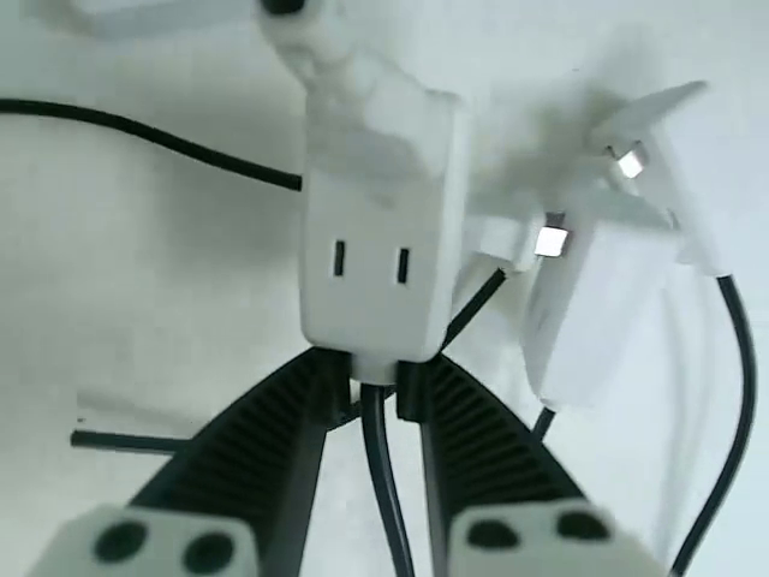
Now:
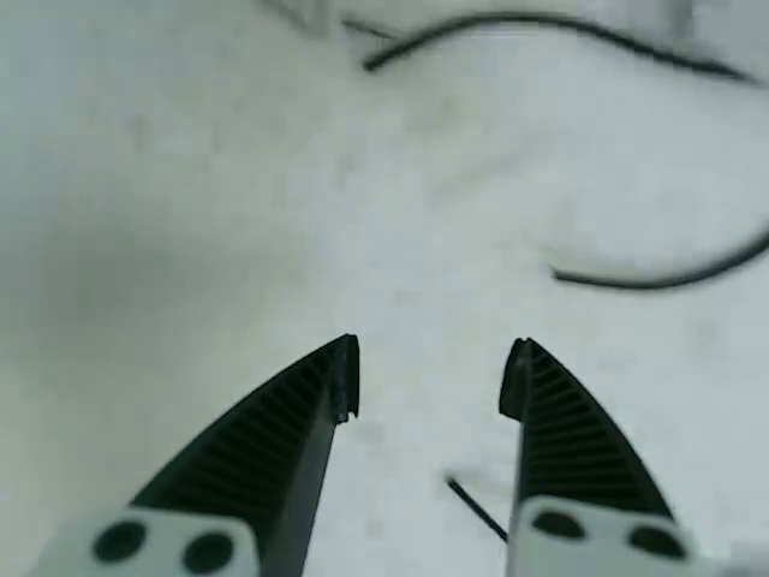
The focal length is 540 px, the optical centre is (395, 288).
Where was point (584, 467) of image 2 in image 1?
on the gripper
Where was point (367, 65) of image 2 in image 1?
out of view
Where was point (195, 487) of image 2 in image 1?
on the gripper
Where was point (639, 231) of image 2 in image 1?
[220, 376]
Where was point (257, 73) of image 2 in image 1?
out of view
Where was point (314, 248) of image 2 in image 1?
out of view
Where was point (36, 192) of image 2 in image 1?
out of view
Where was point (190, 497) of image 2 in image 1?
on the gripper
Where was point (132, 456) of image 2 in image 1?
out of view
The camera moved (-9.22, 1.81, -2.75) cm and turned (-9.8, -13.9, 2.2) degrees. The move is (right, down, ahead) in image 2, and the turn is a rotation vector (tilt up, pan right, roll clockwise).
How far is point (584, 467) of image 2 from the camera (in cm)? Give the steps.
Match in image 1: it moves with the camera, so can't triangulate
Depth by eye ≈ 8.9 cm
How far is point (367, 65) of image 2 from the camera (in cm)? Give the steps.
Match in image 1: out of view, so can't triangulate
Depth by eye ≈ 16.6 cm
